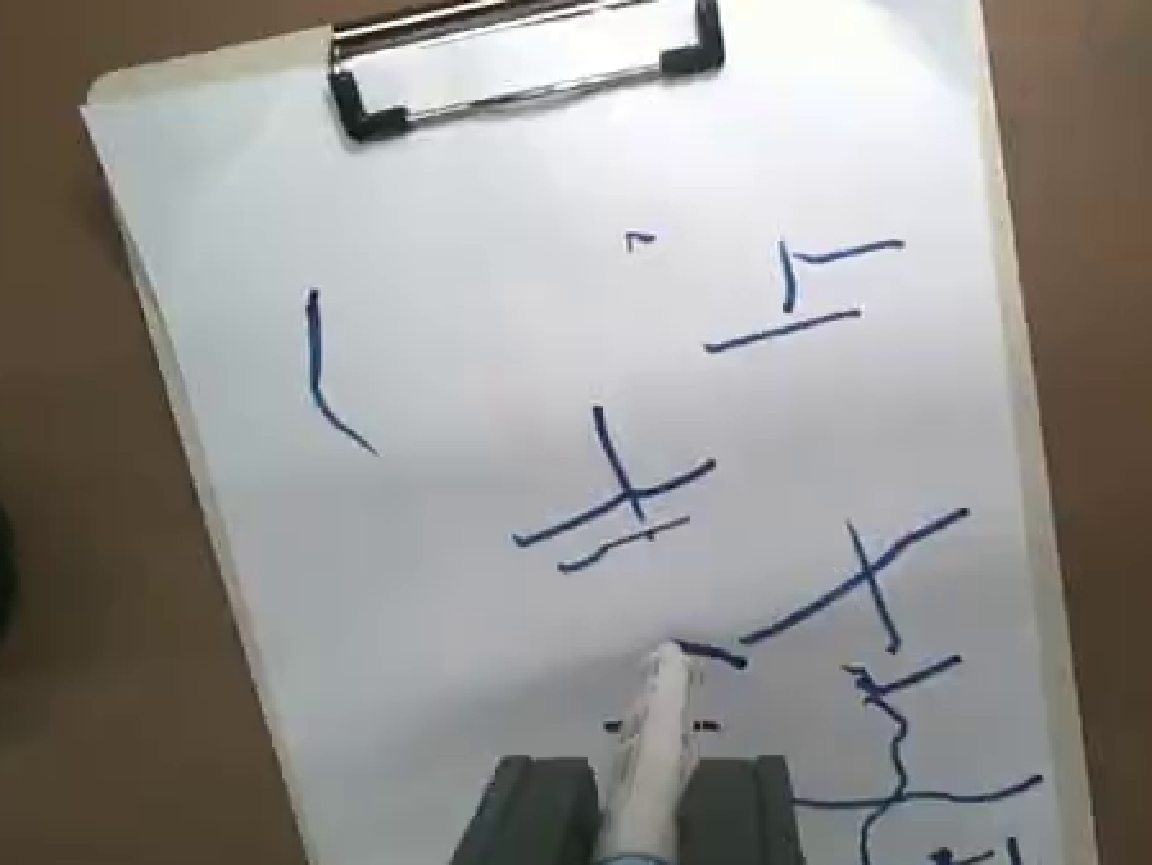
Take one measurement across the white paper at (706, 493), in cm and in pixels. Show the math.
Real size: about 21.5 cm
Edge pixels: (225, 566), (1019, 447)
Size in the image = sqrt((1019 - 225)^2 + (566 - 447)^2) = 803 px
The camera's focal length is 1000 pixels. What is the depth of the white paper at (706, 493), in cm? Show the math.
Distance = focal length * real size / size in the image = 1000 * 21.5 / 803 = 26.8 cm
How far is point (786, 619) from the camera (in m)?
0.270
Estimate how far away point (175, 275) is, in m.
0.253
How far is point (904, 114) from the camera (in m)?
0.246
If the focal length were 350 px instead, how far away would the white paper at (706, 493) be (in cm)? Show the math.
Distance = focal length * real size / size in the image = 350 * 21.5 / 803 = 9.4 cm
